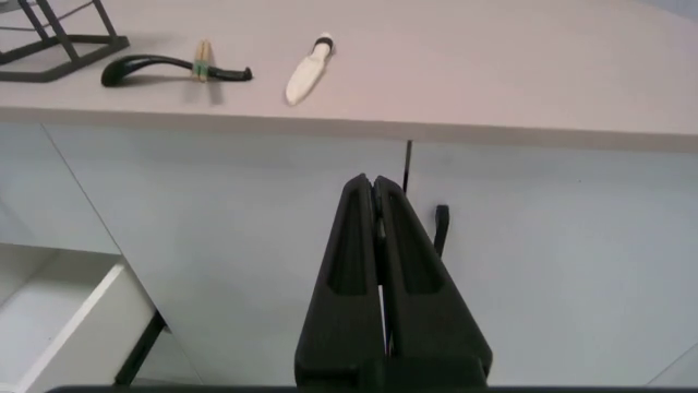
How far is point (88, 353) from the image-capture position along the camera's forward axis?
491 mm

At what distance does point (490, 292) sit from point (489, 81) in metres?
0.27

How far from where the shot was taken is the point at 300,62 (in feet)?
1.44

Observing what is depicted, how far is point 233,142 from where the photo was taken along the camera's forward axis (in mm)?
357

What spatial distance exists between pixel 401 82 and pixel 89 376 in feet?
1.89

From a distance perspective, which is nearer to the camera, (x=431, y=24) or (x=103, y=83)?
(x=103, y=83)

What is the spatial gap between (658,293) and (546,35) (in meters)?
0.38

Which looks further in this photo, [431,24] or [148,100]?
[431,24]

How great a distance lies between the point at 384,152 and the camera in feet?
1.14

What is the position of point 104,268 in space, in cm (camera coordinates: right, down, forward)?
(-48.4, 14.1, 70.5)

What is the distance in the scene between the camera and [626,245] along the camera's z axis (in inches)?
15.32

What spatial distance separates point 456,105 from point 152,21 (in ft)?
1.98

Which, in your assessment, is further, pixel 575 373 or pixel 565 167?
pixel 575 373

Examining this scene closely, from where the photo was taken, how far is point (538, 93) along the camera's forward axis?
0.35m

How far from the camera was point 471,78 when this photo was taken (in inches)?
15.24

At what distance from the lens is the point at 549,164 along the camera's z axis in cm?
33.6

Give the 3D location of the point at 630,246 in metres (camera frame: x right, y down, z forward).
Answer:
(0.318, 0.054, 0.389)

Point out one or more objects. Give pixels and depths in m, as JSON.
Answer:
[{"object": "spoon", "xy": [117, 71], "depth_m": 0.380}]
